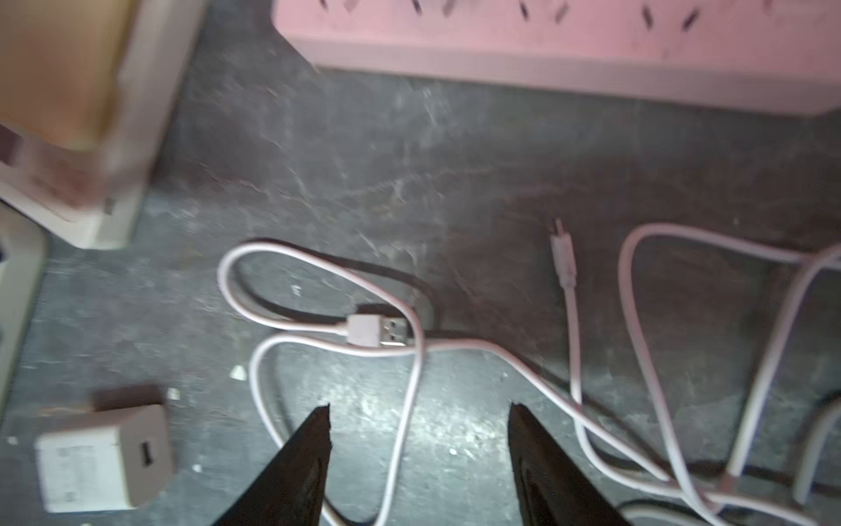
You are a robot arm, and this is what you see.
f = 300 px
Say whether the arm needs to shift left or right to align with the pink power strip at (751, 55).
Answer: Right.
How much approach distance remains between the fingertips and the pink power strip at (751, 55)?
Answer: About 55 mm.
